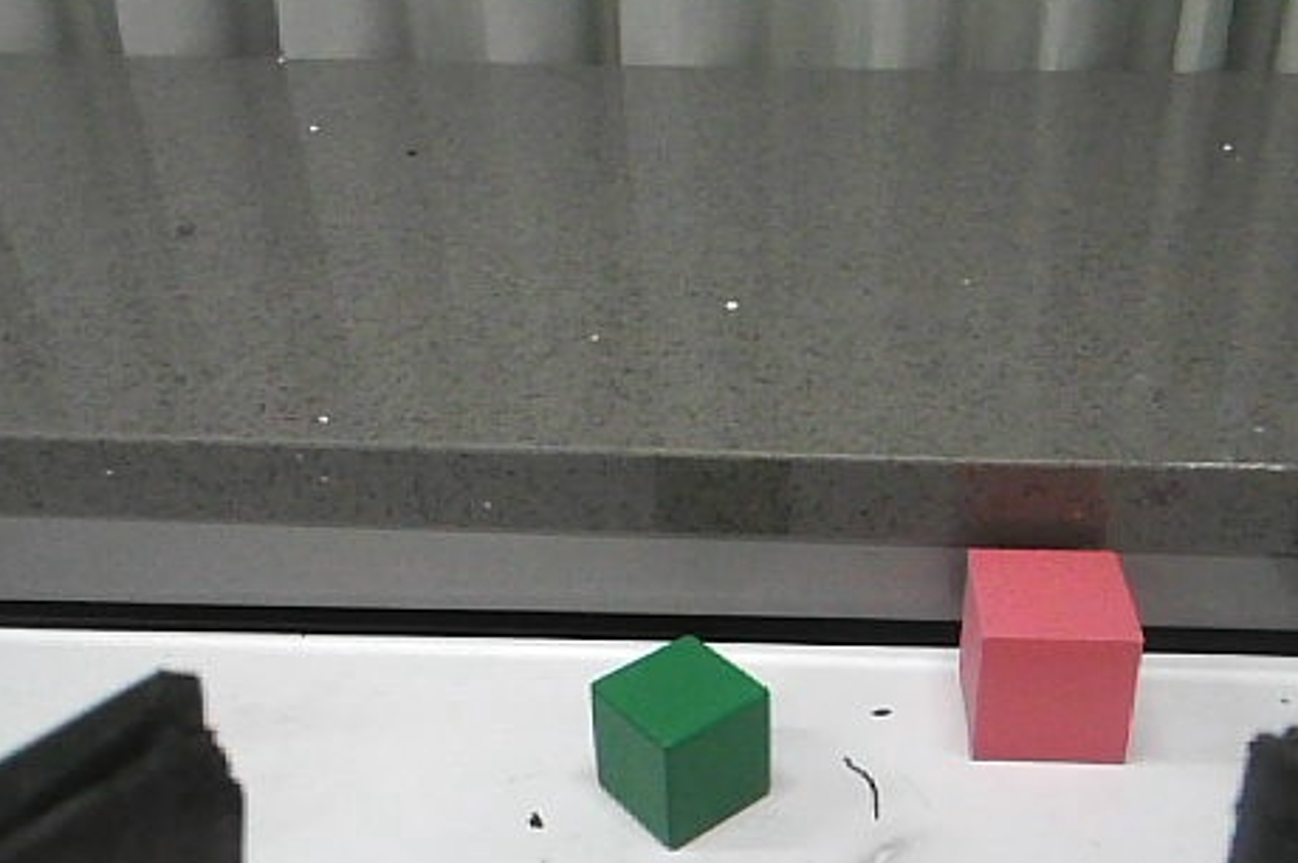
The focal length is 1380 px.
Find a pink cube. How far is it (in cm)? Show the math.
Pixel: (1053, 641)
Endpoints: (1047, 760), (1055, 552)
Size in pixels = √((1055 - 1047)² + (760 - 552)²) = 208 px
Real size ≈ 8.1 cm
Depth = focal length · real size / size in pixels = 1380 · 8.1 / 208 = 53.7 cm
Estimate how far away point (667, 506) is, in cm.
57.2
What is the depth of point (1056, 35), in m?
1.080
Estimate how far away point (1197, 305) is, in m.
0.683
